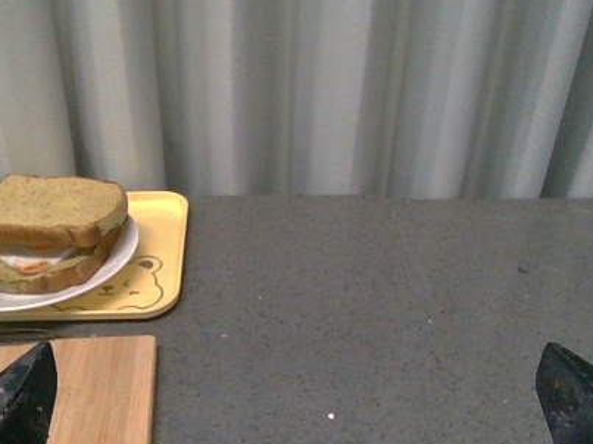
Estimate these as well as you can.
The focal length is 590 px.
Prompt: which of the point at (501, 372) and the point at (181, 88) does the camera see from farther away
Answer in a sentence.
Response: Of the two, the point at (501, 372) and the point at (181, 88), the farther is the point at (181, 88).

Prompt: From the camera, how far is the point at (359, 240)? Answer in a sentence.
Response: Measured from the camera, the point at (359, 240) is 649 mm away.

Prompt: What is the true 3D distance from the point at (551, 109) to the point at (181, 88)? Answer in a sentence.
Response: The point at (551, 109) and the point at (181, 88) sit about 427 mm from each other.

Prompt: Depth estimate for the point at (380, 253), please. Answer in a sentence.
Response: The z-distance from the camera to the point at (380, 253) is 626 mm.

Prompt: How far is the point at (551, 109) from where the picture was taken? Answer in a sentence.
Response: The distance between the camera and the point at (551, 109) comes out to 699 mm.

